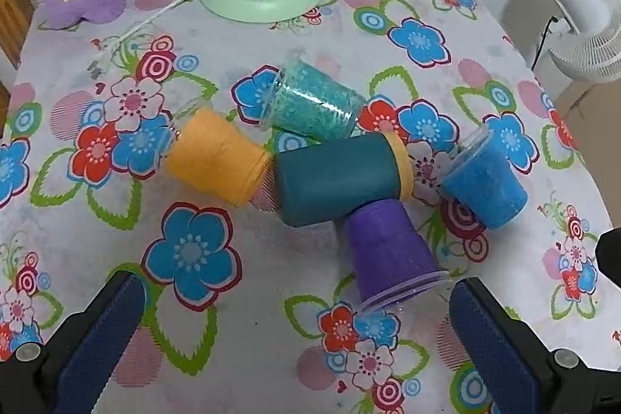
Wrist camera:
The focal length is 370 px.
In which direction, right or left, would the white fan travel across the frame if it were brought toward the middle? Left.
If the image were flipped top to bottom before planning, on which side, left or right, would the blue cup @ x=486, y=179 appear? Right.
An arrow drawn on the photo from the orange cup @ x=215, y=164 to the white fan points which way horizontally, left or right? Right.
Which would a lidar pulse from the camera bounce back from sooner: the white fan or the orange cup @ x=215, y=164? The orange cup.
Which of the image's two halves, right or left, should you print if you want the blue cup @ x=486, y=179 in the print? Right.
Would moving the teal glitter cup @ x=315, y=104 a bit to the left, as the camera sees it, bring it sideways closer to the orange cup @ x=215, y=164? Yes.
